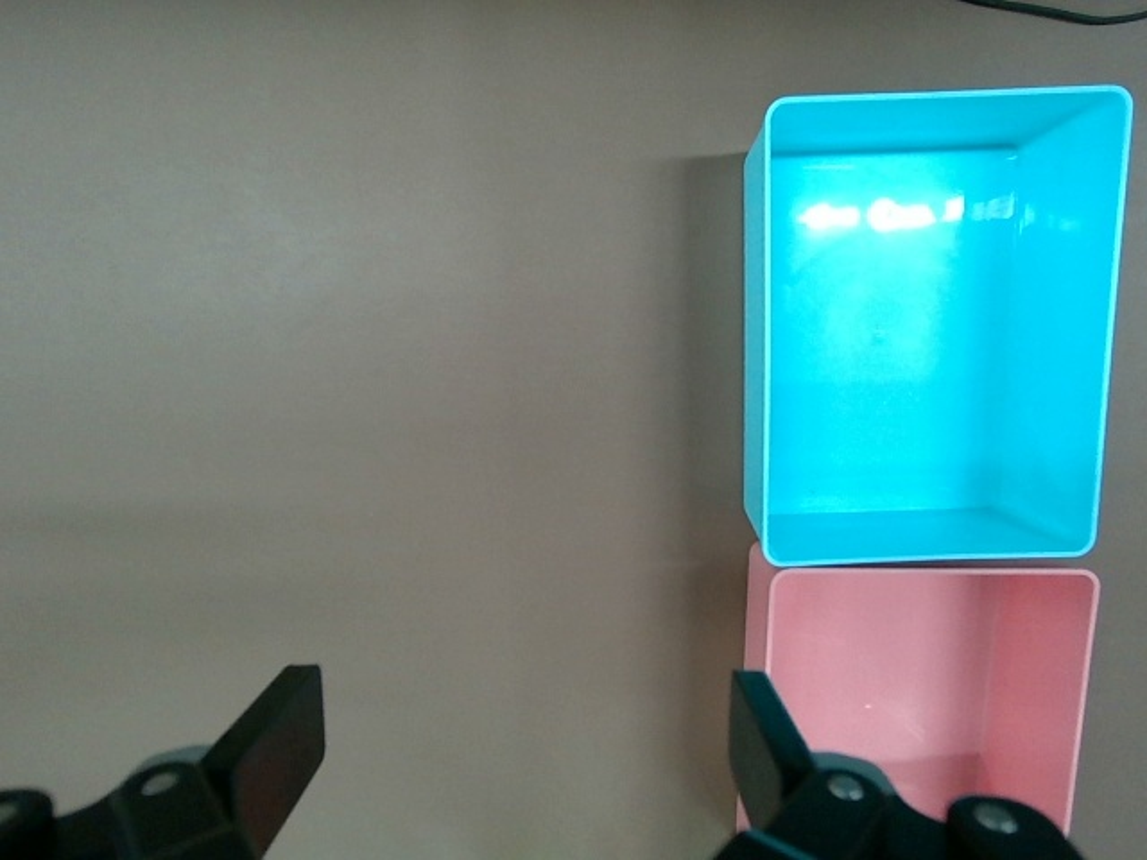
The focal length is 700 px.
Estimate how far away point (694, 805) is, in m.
0.63
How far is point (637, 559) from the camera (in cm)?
59.8
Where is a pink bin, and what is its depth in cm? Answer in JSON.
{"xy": [941, 676], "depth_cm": 61.0}
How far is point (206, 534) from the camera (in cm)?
59.7
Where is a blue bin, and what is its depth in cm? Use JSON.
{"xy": [934, 232], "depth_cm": 55.6}
